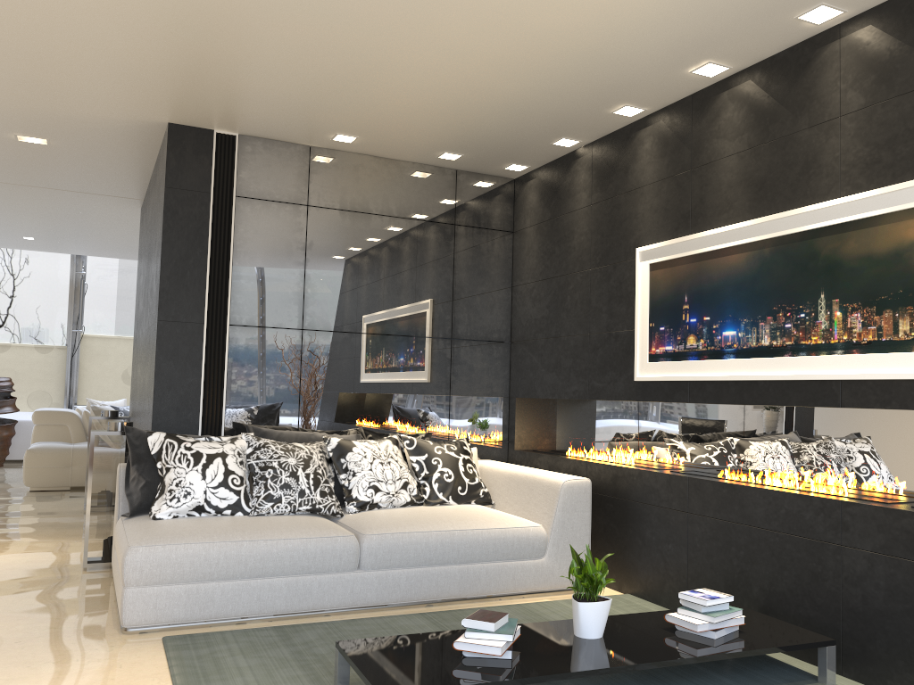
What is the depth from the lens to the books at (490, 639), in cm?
303.4
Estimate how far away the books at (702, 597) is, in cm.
341.0
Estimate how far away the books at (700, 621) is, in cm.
339.3
